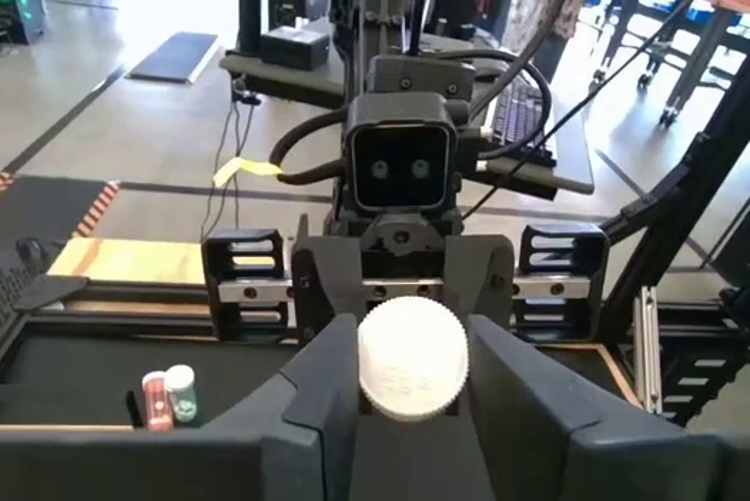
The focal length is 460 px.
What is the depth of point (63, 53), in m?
3.51
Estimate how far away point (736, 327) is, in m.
0.66
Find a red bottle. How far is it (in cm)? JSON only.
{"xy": [157, 403], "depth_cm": 45.4}
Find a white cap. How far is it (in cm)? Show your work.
Location: (409, 356)
Opposite edges: (410, 295), (416, 420)
Size in the image = sqrt((416 - 410)**2 + (420 - 295)**2) = 125 px
Real size ~ 2.6 cm
Depth = focal length * real size / size in the image = 460 * 2.6 / 125 = 9.6 cm
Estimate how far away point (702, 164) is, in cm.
46.8
